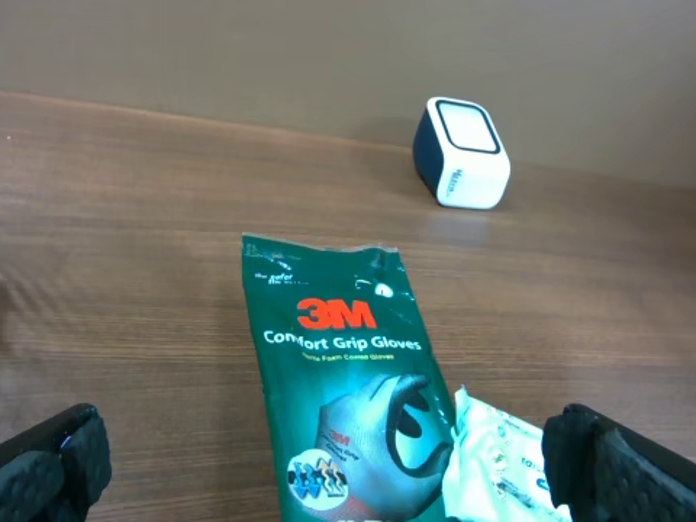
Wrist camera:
**How far must I push the gripper forward so the fingertips line up with the packet seen at (358,408)? In inches, please.**
5.6

**Do I correct left or right to get aligned with the packet seen at (358,408)?**
right

